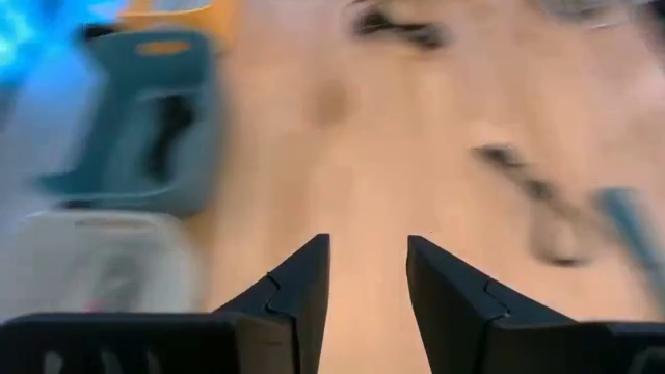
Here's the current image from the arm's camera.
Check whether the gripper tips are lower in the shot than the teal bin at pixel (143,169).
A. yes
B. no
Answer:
A
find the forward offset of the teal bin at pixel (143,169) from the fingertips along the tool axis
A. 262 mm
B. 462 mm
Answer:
A
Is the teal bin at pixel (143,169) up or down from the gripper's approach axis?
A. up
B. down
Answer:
B
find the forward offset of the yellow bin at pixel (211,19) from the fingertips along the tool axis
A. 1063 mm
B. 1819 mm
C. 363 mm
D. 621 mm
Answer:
C
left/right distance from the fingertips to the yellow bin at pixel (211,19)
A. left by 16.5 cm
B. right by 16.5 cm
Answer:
A
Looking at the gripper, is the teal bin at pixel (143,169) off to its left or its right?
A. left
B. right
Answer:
A
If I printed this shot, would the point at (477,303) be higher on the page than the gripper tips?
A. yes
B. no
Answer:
B
